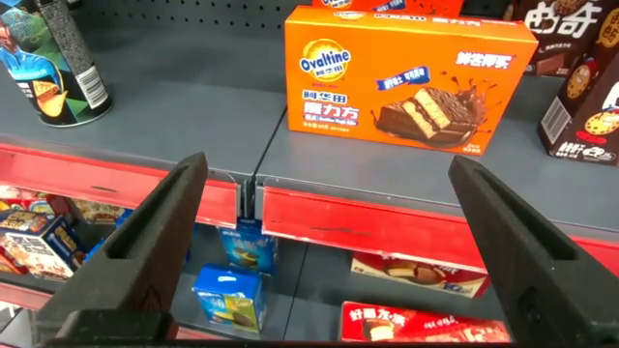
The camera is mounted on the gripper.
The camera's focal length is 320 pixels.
What's the camera's distance to the point at (x=340, y=155)? A rough figure will do. Tell me briefly. -> 271 millimeters, roughly.
Locate a red price rail with one point. (Use NOT_FOUND if it's out of view.) -> (x=388, y=217)
Which one is deeper in the image, the point at (x=230, y=25) or the point at (x=487, y=112)? Tell me briefly. -> The point at (x=230, y=25) sits farther back.
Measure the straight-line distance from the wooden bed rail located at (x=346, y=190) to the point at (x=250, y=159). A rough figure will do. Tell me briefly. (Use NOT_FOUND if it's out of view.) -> NOT_FOUND
